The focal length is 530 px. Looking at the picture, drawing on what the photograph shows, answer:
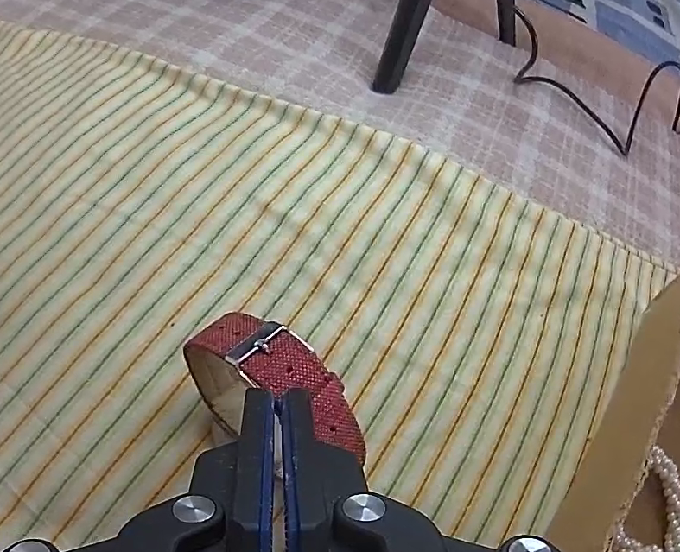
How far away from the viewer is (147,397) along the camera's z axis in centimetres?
17.6

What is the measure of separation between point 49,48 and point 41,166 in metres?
0.109

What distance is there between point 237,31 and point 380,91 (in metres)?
0.100

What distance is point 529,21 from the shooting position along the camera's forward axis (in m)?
0.379

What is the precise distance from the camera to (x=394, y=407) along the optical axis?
19.1 centimetres

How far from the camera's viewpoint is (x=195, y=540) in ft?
0.225

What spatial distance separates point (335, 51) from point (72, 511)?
11.30 inches

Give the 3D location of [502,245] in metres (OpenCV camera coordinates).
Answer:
(0.075, -0.014, 0.239)

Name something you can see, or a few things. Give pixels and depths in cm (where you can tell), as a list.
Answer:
- pearl necklace (676, 516)
- cable (637, 108)
- open cardboard box (658, 349): 17.0 cm
- wristwatch (287, 361): 13.7 cm

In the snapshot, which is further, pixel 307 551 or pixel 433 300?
pixel 433 300

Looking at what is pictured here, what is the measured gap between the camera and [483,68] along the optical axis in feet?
1.065

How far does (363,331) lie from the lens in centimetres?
20.6

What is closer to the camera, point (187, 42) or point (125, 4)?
point (187, 42)

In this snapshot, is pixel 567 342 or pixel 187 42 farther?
pixel 187 42

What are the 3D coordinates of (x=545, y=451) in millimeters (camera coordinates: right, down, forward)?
(81, 68, 189)

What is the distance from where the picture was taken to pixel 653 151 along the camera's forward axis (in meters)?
0.316

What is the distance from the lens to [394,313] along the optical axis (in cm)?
21.2

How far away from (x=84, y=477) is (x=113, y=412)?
2.6 cm
